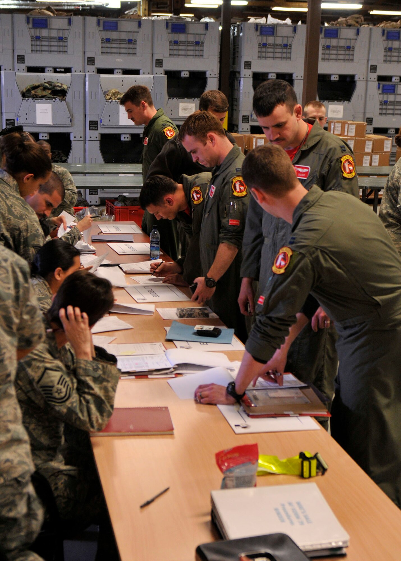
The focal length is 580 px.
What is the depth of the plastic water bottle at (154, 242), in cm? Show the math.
Opposite edges: (155, 225), (155, 259)
True size ≈ 21.1 cm
Size in pixels = 259 - 225 = 34 px
Distance from the camera = focal length * true size / size in pixels = 580 * 21.1 / 34 = 359.9 cm
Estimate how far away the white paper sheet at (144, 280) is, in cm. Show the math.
Opposite edges: (129, 277), (164, 277)
True size ≈ 19.4 cm
Size in pixels = 164 - 129 = 35 px
Distance from the camera = focal length * true size / size in pixels = 580 * 19.4 / 35 = 321.5 cm
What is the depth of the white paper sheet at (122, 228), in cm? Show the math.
Opposite edges: (99, 228), (139, 228)
True size ≈ 32.0 cm
Size in pixels = 139 - 99 = 40 px
Distance from the camera = focal length * true size / size in pixels = 580 * 32.0 / 40 = 464.0 cm
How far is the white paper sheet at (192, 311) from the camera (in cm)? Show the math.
Opposite edges: (159, 314), (213, 312)
True size ≈ 24.8 cm
Size in pixels = sqrt((213 - 159)^2 + (314 - 312)^2) = 54 px
Distance from the camera = focal length * true size / size in pixels = 580 * 24.8 / 54 = 266.4 cm
